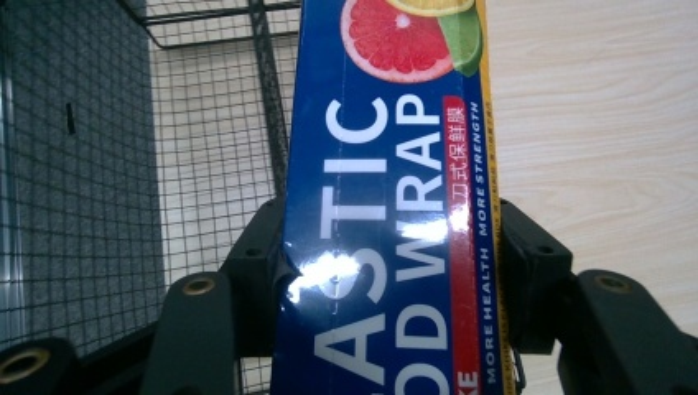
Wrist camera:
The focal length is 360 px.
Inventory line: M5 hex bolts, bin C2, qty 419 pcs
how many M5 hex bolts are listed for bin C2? Bin C2 is listed with 419 pcs of M5 hex bolts.
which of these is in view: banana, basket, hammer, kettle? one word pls Basket
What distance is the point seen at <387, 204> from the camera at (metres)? Around 0.077 m
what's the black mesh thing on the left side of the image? A wire basket
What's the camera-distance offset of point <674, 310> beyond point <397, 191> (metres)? Around 0.280 m
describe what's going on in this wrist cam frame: A black two-sided gripper is holding a blue box with large white lettering and fruit pictures on it. A black wire mesh basket is behind it on the left, and a pale wood-grain surface fills the right side.
